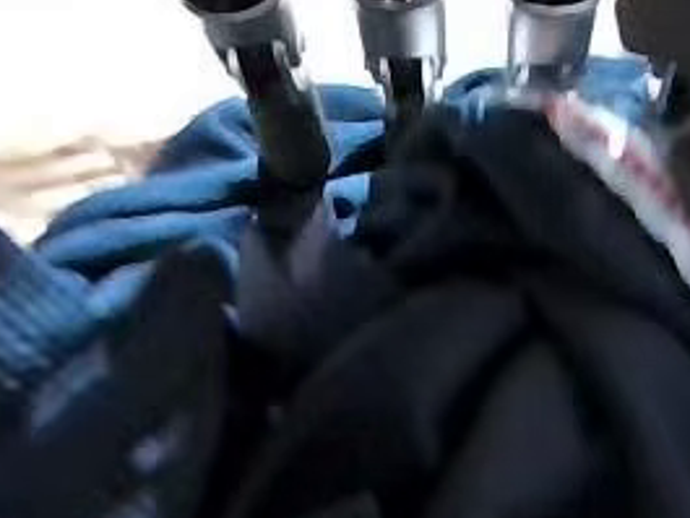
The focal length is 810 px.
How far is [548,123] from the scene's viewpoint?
0.149 metres

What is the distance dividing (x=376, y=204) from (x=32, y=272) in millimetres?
62

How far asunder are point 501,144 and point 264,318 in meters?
0.053

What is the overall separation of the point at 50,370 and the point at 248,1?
6.9 cm

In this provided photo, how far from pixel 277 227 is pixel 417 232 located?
0.033m

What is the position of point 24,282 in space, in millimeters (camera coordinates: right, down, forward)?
(-53, 5, 145)

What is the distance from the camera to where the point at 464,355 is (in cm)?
12.7

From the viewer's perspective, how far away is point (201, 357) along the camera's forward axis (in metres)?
0.148

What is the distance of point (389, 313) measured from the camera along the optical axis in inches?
5.40

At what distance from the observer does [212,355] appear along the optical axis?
0.488 feet

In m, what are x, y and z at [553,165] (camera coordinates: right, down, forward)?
(0.036, -0.016, 0.145)

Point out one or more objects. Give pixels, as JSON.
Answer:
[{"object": "bunched dark blue cloth", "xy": [537, 391]}]

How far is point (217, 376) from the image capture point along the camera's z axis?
14.6 cm

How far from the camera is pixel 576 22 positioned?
147 mm

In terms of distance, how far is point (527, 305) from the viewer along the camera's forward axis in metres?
0.134
